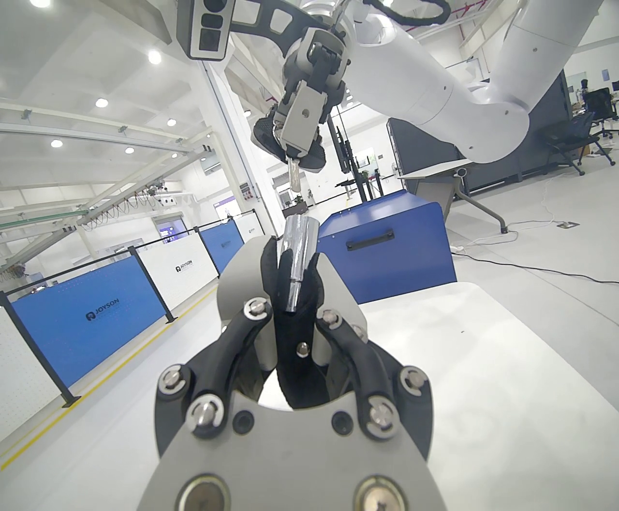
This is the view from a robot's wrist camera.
How far apart, point to point, are pixel (389, 164) and pixel (213, 161) in meters? Number only. Answer: 4.63
Where along the depth axis is pixel (185, 291), counting from the camera in meters? Number only. Answer: 3.78
What's the camera's distance to pixel (216, 252) in meters? Number only. Answer: 4.73
Determine whether pixel (522, 433) is positioned farther from the camera than pixel (389, 164). Answer: no
Quick check: how far is pixel (185, 291) from pixel (522, 433) in meters? Number only. Answer: 4.12
At what distance from the camera does pixel (213, 161) appear in meters? Number only. Answer: 6.11
